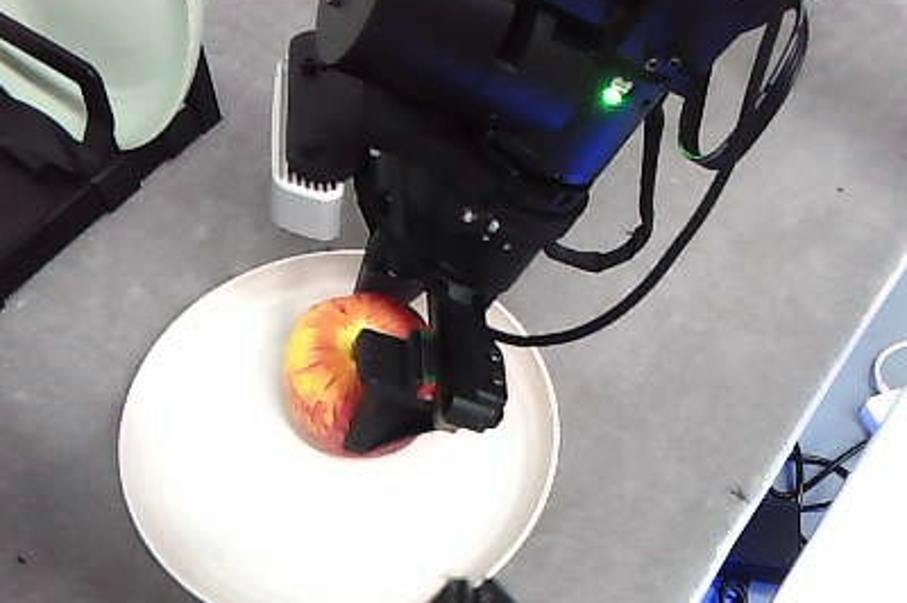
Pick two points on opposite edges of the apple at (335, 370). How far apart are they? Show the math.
True span ≈ 7.5 cm
Edges: (302, 434), (376, 293)
Apparent span = √((376 - 302)² + (434 - 293)²) = 159 px
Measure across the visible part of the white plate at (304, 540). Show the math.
True span ≈ 19.4 cm
Edges: (150, 354), (511, 555)
Apparent span = √((511 - 150)² + (555 - 354)²) = 413 px
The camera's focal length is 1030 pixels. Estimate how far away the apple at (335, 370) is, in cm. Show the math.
Depth = focal length × true span / apparent span = 1030 × 7.5 / 159 = 48.6 cm
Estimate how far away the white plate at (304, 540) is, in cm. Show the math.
Depth = focal length × true span / apparent span = 1030 × 19.4 / 413 = 48.4 cm
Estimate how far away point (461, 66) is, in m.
0.314
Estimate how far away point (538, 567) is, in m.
0.470
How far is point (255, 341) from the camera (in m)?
0.507
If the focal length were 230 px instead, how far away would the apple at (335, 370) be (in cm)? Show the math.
Depth = focal length × true span / apparent span = 230 × 7.5 / 159 = 10.8 cm
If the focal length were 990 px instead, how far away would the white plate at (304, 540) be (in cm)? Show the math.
Depth = focal length × true span / apparent span = 990 × 19.4 / 413 = 46.5 cm
